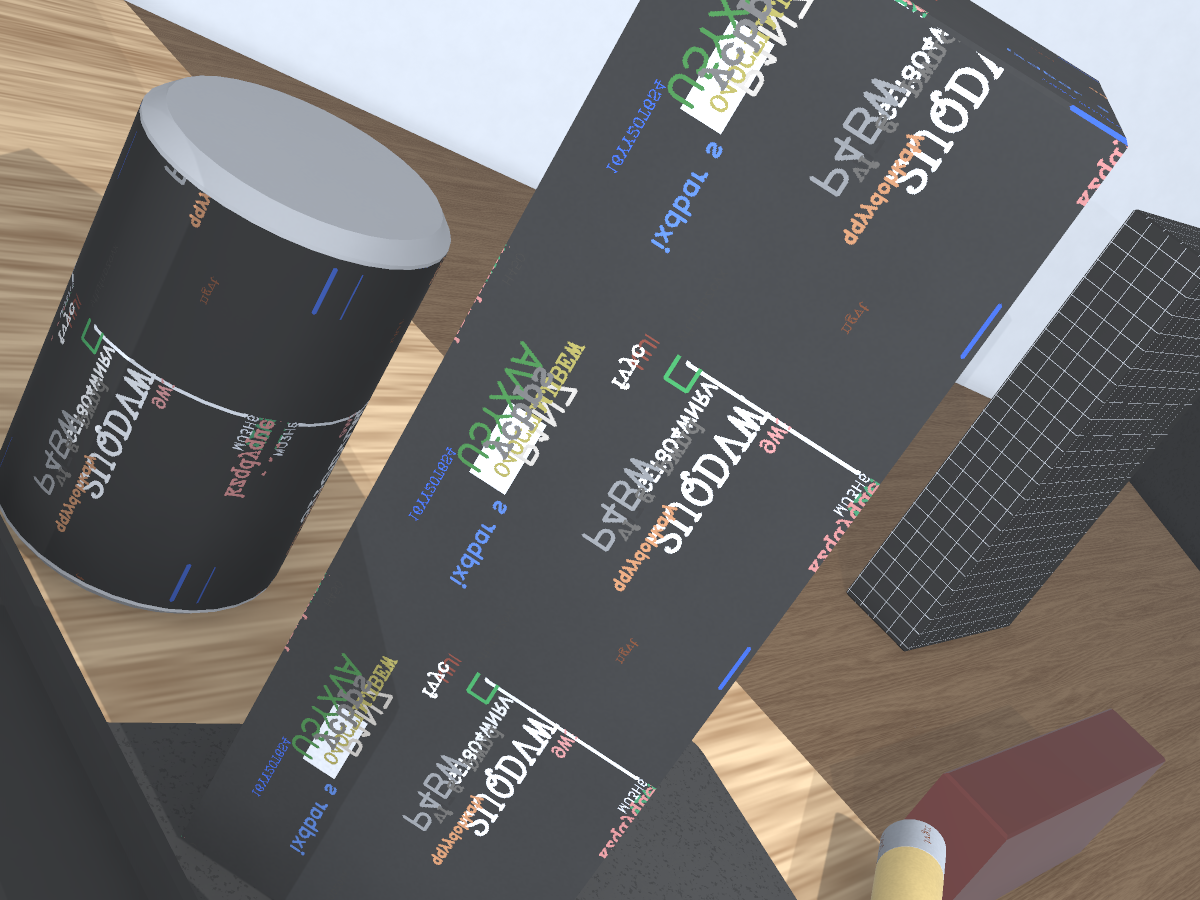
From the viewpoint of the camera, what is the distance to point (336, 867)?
0.292 metres

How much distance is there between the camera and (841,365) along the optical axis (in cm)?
23.2

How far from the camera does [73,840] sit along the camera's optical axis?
284 mm

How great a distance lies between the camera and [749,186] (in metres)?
0.227

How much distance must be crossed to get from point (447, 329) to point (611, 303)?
2610 mm

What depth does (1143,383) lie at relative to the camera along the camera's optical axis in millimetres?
2516

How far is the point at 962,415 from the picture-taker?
4.044m

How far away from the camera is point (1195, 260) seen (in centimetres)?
235.0

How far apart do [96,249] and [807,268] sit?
0.172 meters

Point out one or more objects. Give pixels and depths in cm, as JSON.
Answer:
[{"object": "can", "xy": [215, 345], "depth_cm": 31.5}]

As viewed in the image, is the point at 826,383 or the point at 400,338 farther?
the point at 400,338

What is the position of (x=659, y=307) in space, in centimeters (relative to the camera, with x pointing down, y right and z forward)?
(-2.3, 0.9, 23.7)

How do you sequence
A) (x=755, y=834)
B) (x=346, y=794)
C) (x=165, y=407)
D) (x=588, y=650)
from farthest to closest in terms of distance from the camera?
1. (x=755, y=834)
2. (x=165, y=407)
3. (x=346, y=794)
4. (x=588, y=650)

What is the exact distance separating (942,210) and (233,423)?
171 millimetres

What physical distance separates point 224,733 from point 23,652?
0.046 metres

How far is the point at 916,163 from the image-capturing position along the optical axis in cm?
21.9

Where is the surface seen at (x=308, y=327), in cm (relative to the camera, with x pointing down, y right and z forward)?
(-2.6, -6.2, 31.7)

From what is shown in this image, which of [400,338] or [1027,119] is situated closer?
[1027,119]
